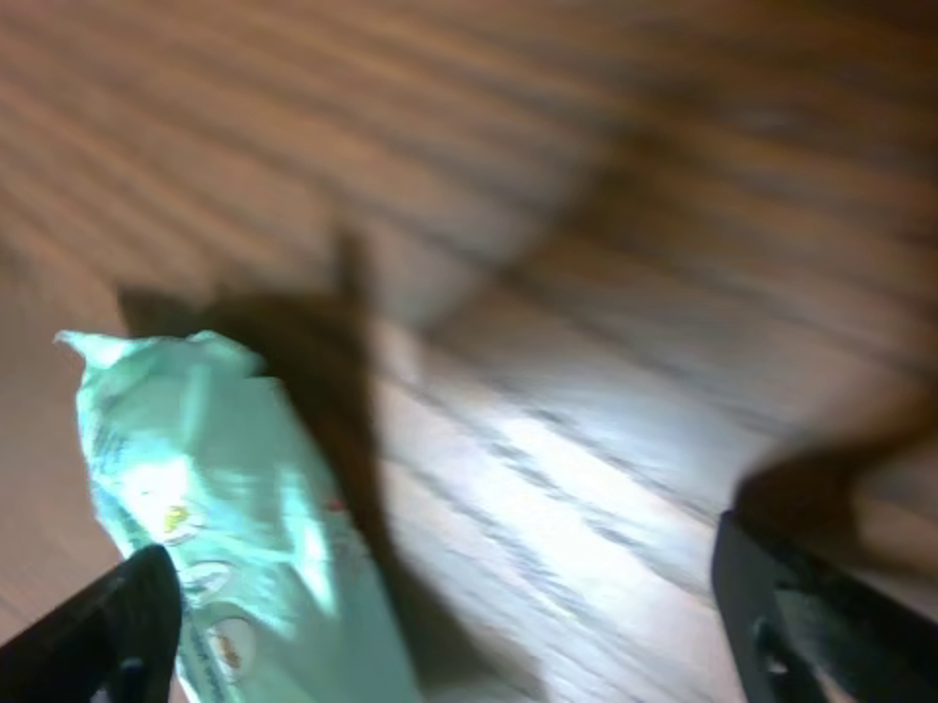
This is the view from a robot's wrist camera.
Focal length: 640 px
how far is the hand from the green packet at <206, 465> at the finger tips
Use millimetres. Tell me briefly. -> 52 mm from the fingertips.
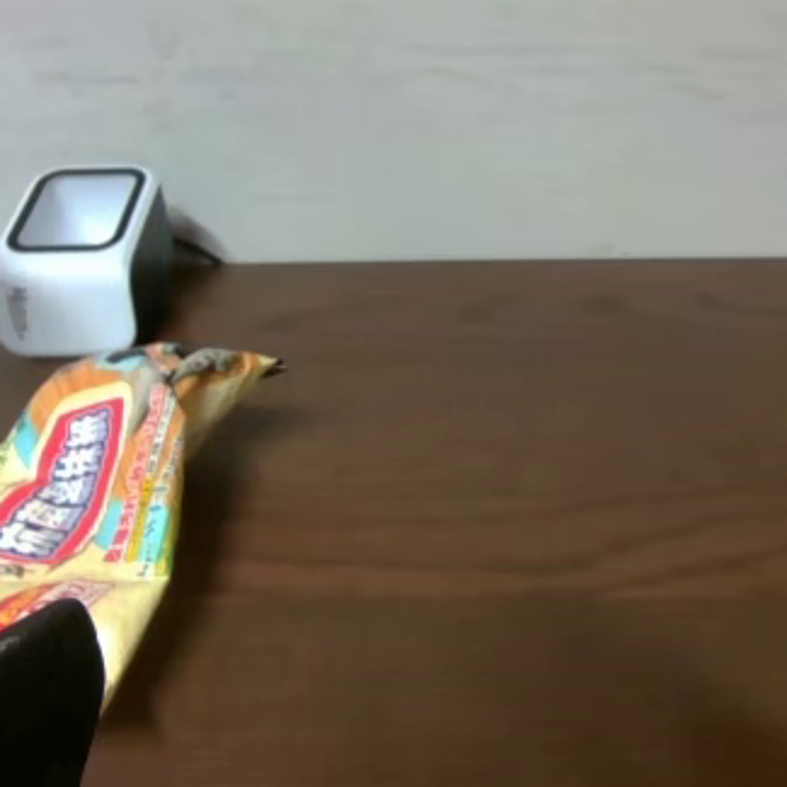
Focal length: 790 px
how far is the hand from the snack bag at <59, 521> at the finger tips
Use millimetres. Tell me briefly. -> 273 mm from the fingertips.
